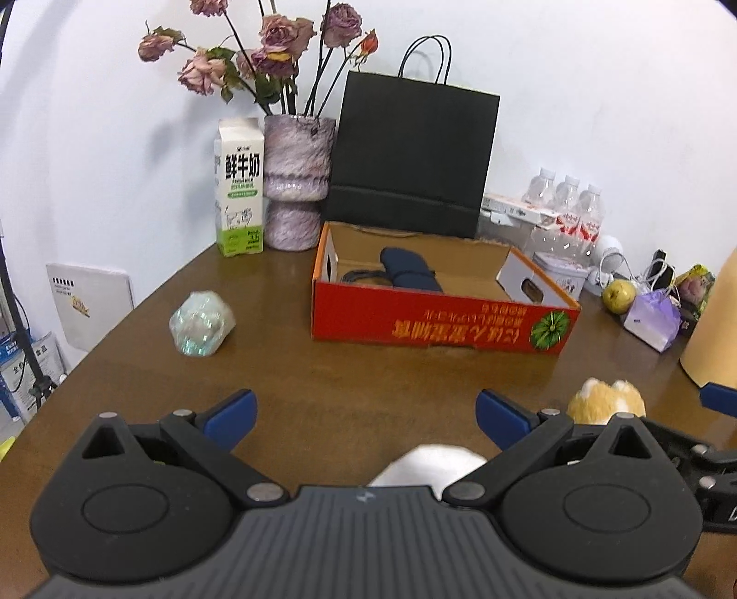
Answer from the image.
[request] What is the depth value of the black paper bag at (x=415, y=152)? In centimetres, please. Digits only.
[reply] 51.2
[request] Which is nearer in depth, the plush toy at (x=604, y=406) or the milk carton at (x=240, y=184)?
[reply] plush toy
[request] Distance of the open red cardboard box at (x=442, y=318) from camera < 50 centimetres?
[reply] Yes.
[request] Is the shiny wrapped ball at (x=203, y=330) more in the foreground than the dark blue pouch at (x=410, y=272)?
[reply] Yes.
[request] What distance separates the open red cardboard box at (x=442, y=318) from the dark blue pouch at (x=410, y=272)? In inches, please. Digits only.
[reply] 4.1
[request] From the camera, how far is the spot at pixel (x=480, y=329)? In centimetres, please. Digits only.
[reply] 37.6
